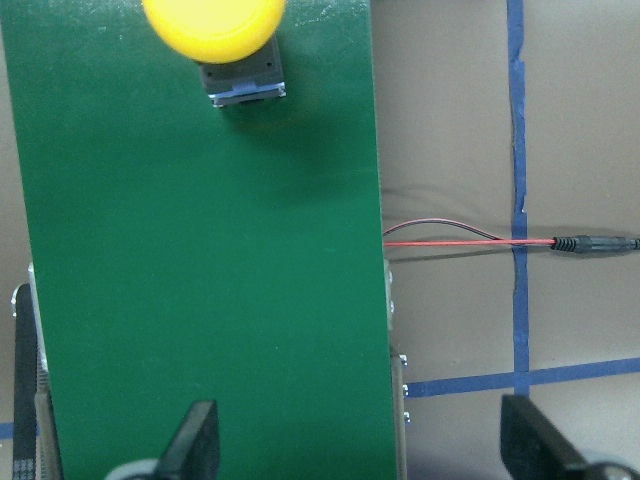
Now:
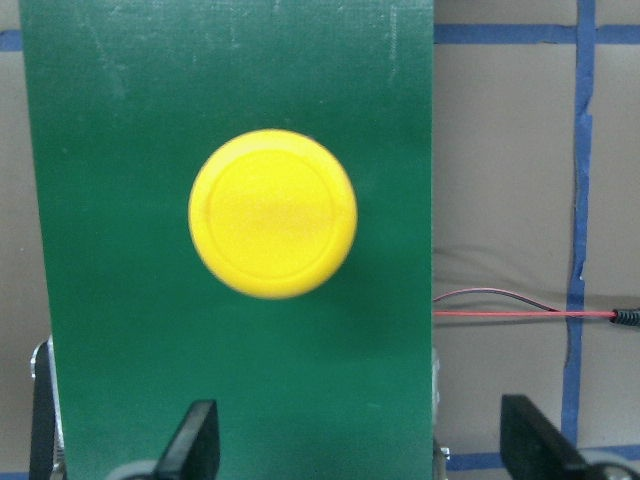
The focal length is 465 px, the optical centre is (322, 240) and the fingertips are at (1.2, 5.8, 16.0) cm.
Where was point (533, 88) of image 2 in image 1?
[469, 38]
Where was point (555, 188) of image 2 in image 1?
[495, 129]
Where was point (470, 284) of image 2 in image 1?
[420, 217]
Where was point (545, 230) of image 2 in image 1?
[488, 168]
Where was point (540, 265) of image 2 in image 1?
[484, 200]
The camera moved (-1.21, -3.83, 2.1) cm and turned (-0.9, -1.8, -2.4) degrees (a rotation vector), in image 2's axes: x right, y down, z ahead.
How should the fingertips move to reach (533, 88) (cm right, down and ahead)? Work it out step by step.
Same point in image 1: (469, 38)
Lens distortion: small
Without the rotation = (469, 38) rotated by (0.9, 1.8, 2.4) degrees = (495, 34)
Shift in y = 34 − 88 = -54 px
Pixels from centre = 34 − 240 = -206 px
Depth = (focal length × move down − pixels from centre × move ahead) ÷ shift = (465 × (-3.83) − (-206) × 2.1) ÷ (-54) = (-1780.95 − (-432.6)) ÷ (-54) = -1348.35 ÷ (-54) = 25.0 cm
Right of the camera = (x − centre x) × depth ÷ focal length = (533 − 322) × 25.0 ÷ 465 = 11.3 cm
Down from the camera = (y − centre y) × depth ÷ focal length = (88 − 240) × 25.0 ÷ 465 = -8.2 cm
From the fingertips = (right, down, depth) − fingertips = (11.3, -8.2, 25.0) − (1.2, 5.8, 16.0) = (10.1, -14.0, 9.0) cm
Between the fingers? no
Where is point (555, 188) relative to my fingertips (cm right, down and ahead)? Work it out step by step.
Same point in image 1: (495, 129)
Lens distortion: small
Without the rotation = (495, 129) rotated by (0.9, 1.8, 2.4) degrees = (517, 128)
Shift in y = 128 − 188 = -60 px
Pixels from centre = 128 − 240 = -112 px
Depth = (focal length × move down − pixels from centre × move ahead) ÷ shift = (465 × (-3.83) − (-112) × 2.1) ÷ (-60) = (-1780.95 − (-235.2)) ÷ (-60) = -1545.75 ÷ (-60) = 25.8 cm
Right of the camera = (x − centre x) × depth ÷ focal length = (555 − 322) × 25.8 ÷ 465 = 12.9 cm
Down from the camera = (y − centre y) × depth ÷ focal length = (188 − 240) × 25.8 ÷ 465 = -2.9 cm
From the fingertips = (right, down, depth) − fingertips = (12.9, -2.9, 25.8) − (1.2, 5.8, 16.0) = (11.7, -8.7, 9.8) cm
Between the fingers? no
